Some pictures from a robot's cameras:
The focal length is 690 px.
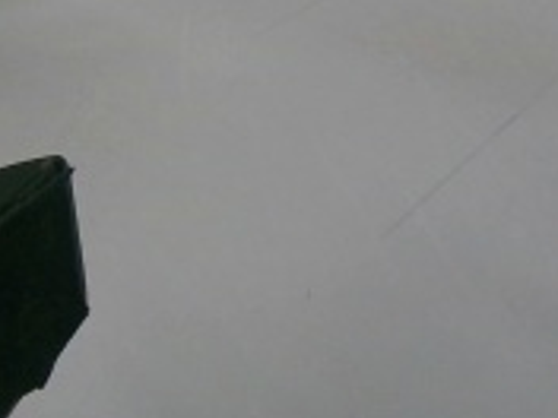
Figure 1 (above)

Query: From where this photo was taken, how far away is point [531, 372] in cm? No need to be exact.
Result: 16 centimeters
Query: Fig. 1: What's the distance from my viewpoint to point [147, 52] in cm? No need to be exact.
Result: 29 centimeters
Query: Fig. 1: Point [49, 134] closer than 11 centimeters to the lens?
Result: nope
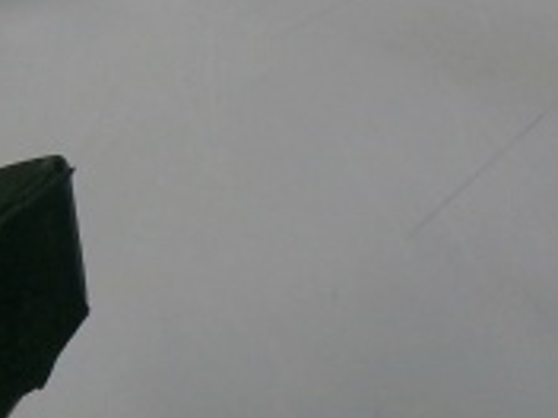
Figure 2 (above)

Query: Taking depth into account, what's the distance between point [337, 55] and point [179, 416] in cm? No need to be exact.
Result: 16 centimeters
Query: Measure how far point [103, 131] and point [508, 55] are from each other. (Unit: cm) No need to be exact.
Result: 16 centimeters
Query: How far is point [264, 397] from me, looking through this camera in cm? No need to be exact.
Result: 17 centimeters
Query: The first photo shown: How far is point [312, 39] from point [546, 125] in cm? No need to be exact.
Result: 11 centimeters
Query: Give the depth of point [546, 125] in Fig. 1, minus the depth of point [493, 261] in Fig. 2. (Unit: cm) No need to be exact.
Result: 4 centimeters
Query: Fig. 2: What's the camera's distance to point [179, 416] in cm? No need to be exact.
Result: 17 centimeters
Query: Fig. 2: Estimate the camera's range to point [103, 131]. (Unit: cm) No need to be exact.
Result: 26 centimeters
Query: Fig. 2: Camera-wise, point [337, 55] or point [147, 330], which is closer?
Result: point [147, 330]
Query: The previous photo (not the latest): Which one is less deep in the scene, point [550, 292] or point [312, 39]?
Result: point [550, 292]
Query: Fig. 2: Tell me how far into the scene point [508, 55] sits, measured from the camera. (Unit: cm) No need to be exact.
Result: 26 centimeters
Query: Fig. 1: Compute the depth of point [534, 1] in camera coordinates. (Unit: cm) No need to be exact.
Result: 29 centimeters
